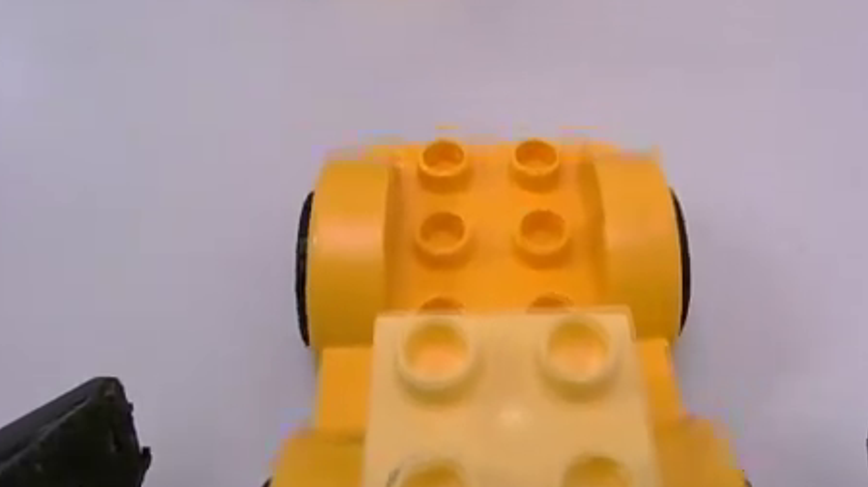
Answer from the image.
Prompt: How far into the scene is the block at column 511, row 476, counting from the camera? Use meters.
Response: 0.079

